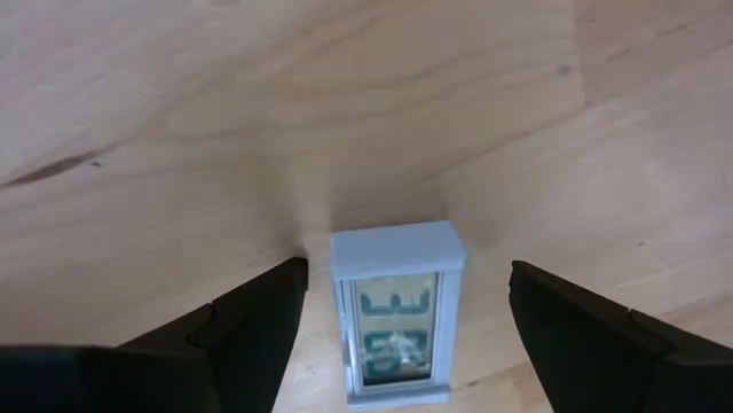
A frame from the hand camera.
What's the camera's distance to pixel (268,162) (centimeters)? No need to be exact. 9
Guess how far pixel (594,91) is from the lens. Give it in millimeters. 90
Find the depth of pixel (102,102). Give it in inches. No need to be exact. 3
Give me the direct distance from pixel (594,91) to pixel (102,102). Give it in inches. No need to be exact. 4
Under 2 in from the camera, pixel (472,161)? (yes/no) no
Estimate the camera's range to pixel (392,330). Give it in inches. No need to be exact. 4
